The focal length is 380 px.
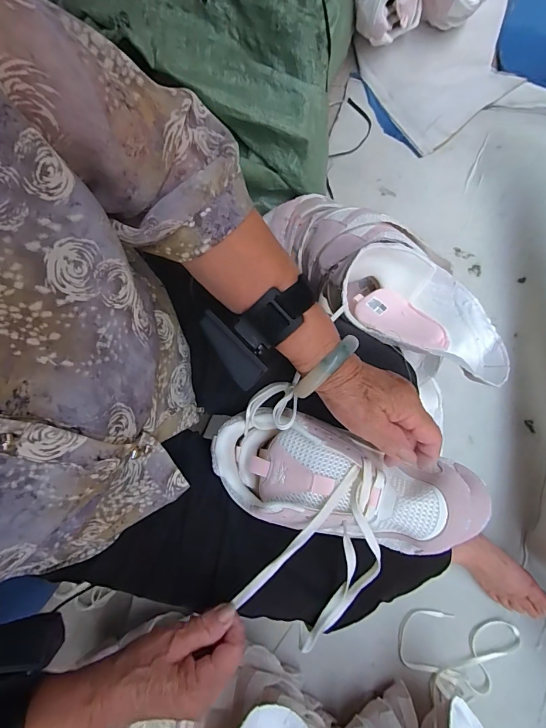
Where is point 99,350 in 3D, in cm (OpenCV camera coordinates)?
(-10.3, -0.8, 22.5)

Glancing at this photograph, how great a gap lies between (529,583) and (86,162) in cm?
80.5

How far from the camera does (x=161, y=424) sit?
32.4 centimetres

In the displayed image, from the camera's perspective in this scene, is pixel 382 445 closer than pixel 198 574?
Yes

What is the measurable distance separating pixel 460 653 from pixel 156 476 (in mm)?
669

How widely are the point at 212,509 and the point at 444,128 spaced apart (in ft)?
3.060

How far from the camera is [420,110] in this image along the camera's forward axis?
86.5 cm

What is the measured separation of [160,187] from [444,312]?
15.61 inches

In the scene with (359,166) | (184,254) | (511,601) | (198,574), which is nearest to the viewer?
(184,254)

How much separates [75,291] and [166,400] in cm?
14.2

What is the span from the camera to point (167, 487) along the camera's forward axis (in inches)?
12.99

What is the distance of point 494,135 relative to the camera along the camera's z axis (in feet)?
2.683

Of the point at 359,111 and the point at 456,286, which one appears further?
the point at 359,111

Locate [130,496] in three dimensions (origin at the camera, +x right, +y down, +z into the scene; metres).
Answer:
(-0.118, 0.110, 0.313)

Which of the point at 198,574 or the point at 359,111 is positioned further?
the point at 359,111

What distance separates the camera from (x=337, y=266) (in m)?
0.488

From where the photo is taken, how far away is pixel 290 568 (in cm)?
34.9

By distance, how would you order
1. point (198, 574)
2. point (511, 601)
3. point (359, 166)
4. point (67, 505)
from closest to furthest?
point (67, 505) → point (198, 574) → point (511, 601) → point (359, 166)

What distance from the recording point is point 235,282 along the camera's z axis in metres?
0.278

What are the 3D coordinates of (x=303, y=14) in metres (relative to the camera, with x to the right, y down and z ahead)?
(0.044, -0.503, 0.544)

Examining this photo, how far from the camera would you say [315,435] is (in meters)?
0.345

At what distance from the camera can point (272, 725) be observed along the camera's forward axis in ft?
1.601

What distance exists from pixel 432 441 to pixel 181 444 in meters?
0.253
